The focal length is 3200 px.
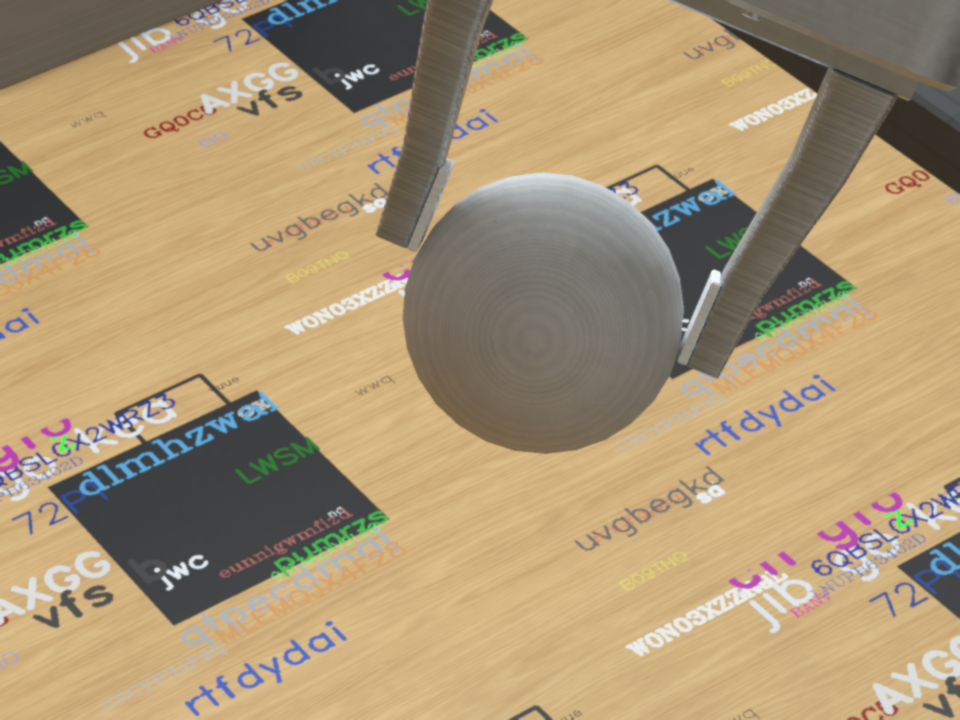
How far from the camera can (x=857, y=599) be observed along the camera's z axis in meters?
1.997

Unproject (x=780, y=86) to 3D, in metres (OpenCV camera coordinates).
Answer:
(0.228, -0.208, 2.427)

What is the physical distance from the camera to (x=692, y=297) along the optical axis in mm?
2234

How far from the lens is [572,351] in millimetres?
728

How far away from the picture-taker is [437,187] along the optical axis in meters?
0.748

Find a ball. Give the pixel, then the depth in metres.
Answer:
(543,313), 0.727 metres

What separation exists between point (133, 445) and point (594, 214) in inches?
56.01

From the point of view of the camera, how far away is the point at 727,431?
2.124m

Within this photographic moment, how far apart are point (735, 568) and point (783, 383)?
0.185 metres

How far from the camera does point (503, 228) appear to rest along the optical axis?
0.735m

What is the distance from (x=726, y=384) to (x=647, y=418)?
0.064 m

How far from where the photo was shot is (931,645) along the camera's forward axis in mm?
1964

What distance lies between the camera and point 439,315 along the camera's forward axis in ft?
2.418

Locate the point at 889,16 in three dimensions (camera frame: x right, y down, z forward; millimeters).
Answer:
(92, -77, 719)

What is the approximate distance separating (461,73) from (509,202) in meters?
0.032

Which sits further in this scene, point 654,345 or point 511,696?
point 511,696

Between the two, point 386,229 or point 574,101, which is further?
point 574,101
